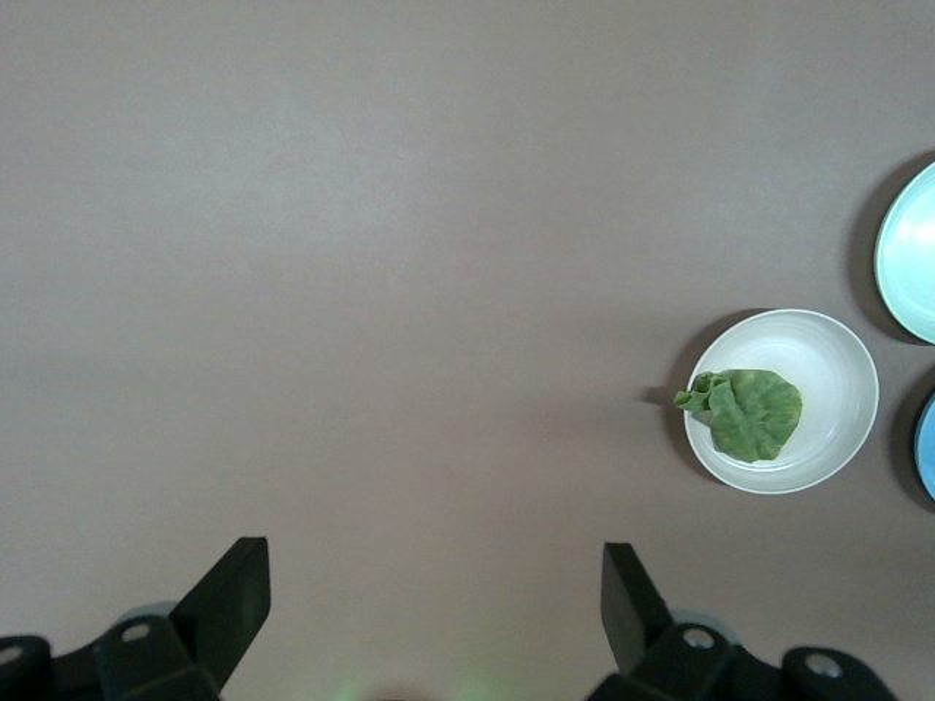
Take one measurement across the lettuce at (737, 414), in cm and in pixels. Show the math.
True size ≈ 9.0 cm
Edge pixels: (713, 437), (779, 376)
Size in the image = sqrt((779 - 713)^2 + (437 - 376)^2) = 90 px
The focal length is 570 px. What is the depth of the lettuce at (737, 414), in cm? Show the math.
Depth = focal length * true size / size in the image = 570 * 9.0 / 90 = 57.0 cm
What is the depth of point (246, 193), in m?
0.569
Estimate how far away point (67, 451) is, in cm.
62.9
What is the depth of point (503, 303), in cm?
58.6
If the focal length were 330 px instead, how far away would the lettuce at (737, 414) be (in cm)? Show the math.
Depth = focal length * true size / size in the image = 330 * 9.0 / 90 = 33.0 cm
